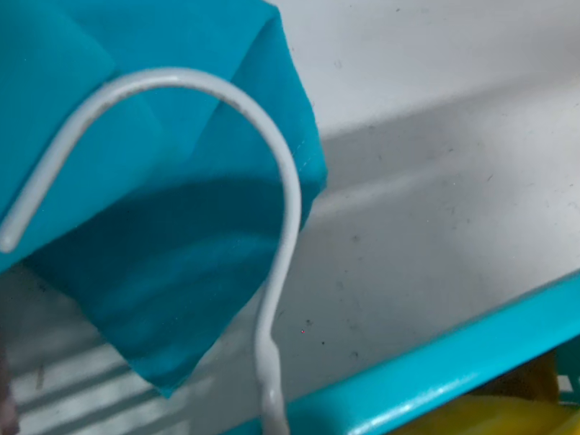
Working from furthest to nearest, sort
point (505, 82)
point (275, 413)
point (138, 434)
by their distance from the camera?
point (505, 82), point (138, 434), point (275, 413)

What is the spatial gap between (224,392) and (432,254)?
0.110m

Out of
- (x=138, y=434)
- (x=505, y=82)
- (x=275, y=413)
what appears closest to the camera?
(x=275, y=413)

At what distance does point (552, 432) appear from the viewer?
0.121 metres

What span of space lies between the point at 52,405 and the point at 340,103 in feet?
0.551

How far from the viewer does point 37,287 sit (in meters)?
0.192

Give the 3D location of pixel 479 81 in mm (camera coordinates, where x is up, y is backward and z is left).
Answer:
(65, -245, -97)

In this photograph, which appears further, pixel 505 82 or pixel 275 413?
pixel 505 82

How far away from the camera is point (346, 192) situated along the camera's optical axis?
22.2cm

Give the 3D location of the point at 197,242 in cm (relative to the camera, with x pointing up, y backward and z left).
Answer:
(-1.0, -20.1, 3.8)

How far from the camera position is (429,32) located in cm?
24.3

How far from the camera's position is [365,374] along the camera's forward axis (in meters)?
0.109

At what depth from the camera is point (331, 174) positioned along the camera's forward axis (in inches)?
8.71

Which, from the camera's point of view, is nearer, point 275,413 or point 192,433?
point 275,413

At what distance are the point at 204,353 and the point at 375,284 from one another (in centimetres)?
8.0

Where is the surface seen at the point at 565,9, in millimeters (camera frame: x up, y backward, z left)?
(108, -263, -153)

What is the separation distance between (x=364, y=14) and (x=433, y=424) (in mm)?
181

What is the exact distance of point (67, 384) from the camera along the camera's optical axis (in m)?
0.190

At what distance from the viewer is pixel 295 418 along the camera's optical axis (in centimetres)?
10.2

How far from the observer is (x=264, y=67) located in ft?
0.644

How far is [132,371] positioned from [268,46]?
133 millimetres

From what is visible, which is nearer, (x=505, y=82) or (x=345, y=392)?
(x=345, y=392)

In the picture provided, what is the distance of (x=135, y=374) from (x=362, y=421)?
0.120 metres
